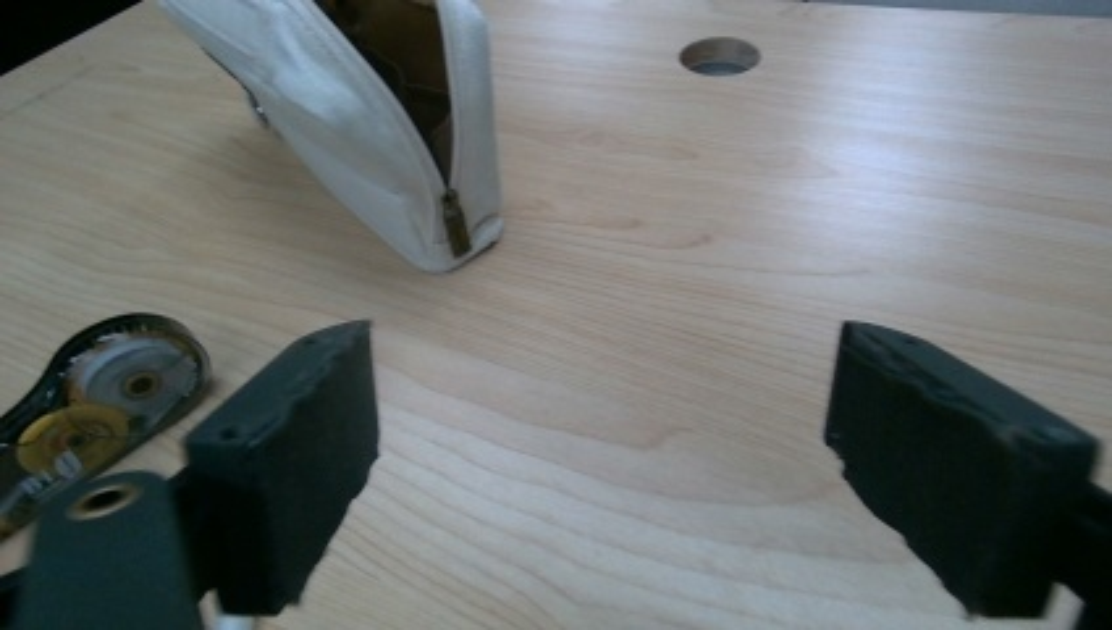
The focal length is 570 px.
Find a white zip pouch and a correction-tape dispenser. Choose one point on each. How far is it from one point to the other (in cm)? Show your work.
White zip pouch: at (381, 119), depth ≈ 21.0 cm
Correction-tape dispenser: at (90, 400), depth ≈ 19.8 cm
Gap across the image ≈ 14.2 cm
Depth gap = 21.0 - 19.8 = 1.2 cm
Distance = sqrt(gap across the image^2 + depth gap^2) = sqrt(14.2^2 + 1.2^2) = 14.3 cm
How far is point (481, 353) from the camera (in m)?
0.230
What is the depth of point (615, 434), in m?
0.201
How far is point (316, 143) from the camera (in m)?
0.231
